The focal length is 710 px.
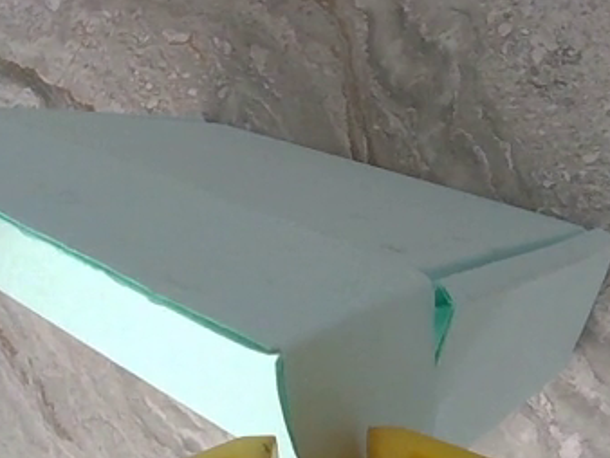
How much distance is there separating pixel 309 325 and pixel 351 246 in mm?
33

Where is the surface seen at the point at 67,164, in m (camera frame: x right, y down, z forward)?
(-0.052, -0.014, 0.154)

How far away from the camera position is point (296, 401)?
88 mm

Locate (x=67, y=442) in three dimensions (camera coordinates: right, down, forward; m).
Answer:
(-0.112, 0.101, 0.336)

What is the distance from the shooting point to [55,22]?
323 millimetres

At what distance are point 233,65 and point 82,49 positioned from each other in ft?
0.294

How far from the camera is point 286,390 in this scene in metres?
0.086

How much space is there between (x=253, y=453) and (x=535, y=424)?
0.491ft

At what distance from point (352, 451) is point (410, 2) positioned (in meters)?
0.163

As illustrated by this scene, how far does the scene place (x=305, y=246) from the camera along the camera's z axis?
4.67 inches

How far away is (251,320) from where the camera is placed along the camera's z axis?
0.092m

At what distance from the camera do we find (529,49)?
0.666 feet

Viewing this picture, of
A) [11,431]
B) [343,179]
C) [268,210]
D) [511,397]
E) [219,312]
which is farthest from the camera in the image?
[11,431]

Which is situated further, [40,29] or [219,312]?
[40,29]

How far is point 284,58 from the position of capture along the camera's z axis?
253mm

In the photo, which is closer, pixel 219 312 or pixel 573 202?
pixel 219 312

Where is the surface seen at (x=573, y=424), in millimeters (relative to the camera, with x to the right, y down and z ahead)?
(77, 56, 204)

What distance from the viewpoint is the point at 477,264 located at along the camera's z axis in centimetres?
13.2

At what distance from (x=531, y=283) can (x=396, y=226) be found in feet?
0.097

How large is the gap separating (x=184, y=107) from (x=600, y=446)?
19.0 centimetres

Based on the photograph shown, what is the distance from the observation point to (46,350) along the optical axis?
1.119 feet

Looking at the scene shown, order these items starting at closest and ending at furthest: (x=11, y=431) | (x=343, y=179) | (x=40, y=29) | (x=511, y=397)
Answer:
1. (x=511, y=397)
2. (x=343, y=179)
3. (x=40, y=29)
4. (x=11, y=431)

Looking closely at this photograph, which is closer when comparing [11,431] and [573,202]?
[573,202]
